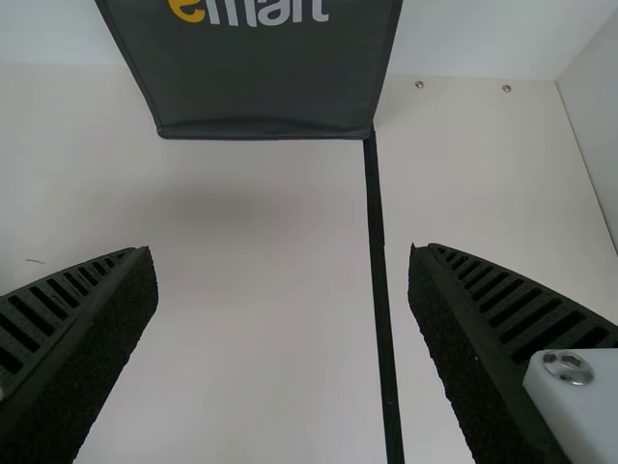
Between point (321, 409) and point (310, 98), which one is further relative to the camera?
point (310, 98)

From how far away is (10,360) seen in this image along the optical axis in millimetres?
70

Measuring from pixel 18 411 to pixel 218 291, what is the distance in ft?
1.250

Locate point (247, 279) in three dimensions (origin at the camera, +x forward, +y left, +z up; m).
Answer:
(0.445, 0.073, -0.056)

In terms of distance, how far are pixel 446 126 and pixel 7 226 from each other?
0.600 metres

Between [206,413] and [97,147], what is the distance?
0.377 meters

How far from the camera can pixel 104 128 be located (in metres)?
0.530

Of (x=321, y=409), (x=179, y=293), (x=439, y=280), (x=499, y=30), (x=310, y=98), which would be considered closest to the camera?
(x=439, y=280)

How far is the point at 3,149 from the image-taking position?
0.508 meters

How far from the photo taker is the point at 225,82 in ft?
1.424

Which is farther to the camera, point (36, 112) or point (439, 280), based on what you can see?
point (36, 112)

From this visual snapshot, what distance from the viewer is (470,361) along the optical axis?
0.076 metres

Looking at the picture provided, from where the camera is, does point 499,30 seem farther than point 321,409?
Yes

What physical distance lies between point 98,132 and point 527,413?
1.953 ft

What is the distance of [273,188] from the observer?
19.62 inches

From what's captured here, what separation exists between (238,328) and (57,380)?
1.190 ft

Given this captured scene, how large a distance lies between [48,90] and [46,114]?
4.7 centimetres

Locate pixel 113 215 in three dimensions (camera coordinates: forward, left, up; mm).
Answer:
(473, 246, 21)

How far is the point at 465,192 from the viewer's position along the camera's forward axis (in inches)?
20.00

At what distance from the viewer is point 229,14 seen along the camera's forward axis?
0.350m

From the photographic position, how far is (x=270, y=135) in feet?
1.714

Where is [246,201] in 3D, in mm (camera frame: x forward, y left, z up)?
(488, 81, 39)

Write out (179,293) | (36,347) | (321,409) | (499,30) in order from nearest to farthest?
(36,347), (321,409), (179,293), (499,30)
